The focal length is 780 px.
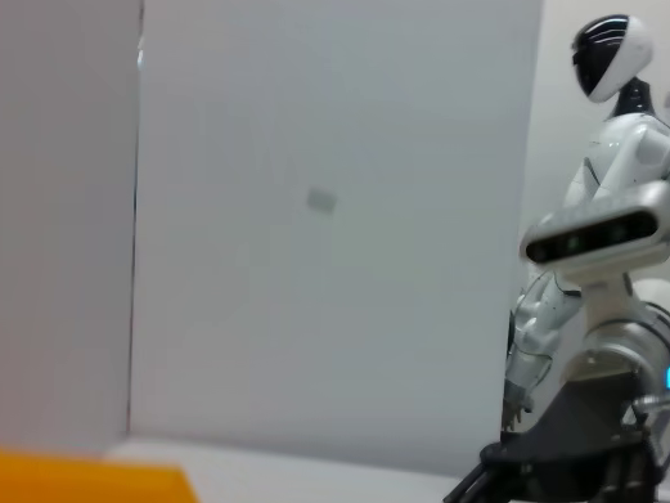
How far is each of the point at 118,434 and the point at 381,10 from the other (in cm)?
51.8

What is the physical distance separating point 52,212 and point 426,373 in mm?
406

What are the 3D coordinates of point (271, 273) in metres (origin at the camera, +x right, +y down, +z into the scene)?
(-0.066, 0.023, 0.821)

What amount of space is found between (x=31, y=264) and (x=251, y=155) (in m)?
0.258

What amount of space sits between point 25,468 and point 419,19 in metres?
0.544

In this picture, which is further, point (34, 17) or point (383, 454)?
point (383, 454)

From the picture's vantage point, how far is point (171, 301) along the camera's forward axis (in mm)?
832

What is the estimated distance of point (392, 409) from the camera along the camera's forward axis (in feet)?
2.734

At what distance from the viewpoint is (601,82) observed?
1.926 meters

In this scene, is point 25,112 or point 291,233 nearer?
point 25,112

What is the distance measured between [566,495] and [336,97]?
1.596ft

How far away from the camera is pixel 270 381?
83.6cm

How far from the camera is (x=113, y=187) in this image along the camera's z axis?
0.774 m

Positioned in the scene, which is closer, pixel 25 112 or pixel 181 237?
pixel 25 112

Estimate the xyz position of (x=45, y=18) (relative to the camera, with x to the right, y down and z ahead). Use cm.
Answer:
(-23.0, -18.5, 62.4)

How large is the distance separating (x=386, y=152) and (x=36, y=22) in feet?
1.146

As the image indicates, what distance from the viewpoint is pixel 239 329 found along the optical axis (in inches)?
32.73

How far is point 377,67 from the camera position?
0.789 meters

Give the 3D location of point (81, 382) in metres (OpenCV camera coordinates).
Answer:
(-0.241, 0.125, 0.745)

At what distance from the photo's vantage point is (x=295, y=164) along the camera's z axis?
0.806m

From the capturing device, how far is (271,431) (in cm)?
84.4
